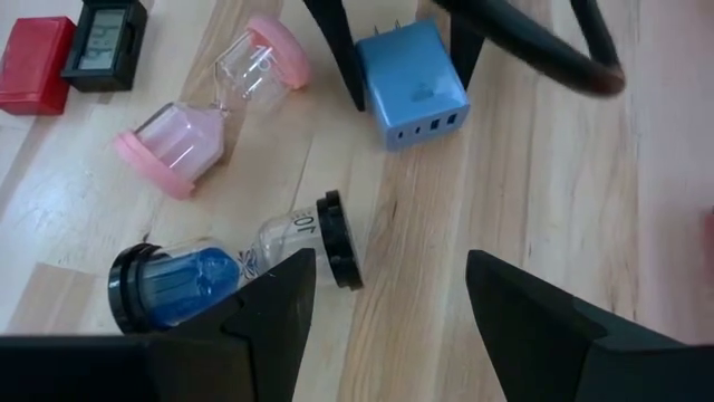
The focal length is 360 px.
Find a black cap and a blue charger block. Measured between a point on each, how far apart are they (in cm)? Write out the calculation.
Black cap: at (330, 211), depth ~ 15.0 cm
Blue charger block: at (417, 94), depth ~ 18.0 cm
Offset across the image ~ 7.1 cm
Depth offset = 18.0 - 15.0 = 3.0 cm
Distance = sqrt(offset across the image**2 + depth offset**2) = sqrt(7.1**2 + 3.0**2) = 7.7 cm
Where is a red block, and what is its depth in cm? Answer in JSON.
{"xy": [34, 85], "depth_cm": 21.3}
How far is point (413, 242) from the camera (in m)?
0.19
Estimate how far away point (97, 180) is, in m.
0.21
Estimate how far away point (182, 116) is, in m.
0.18
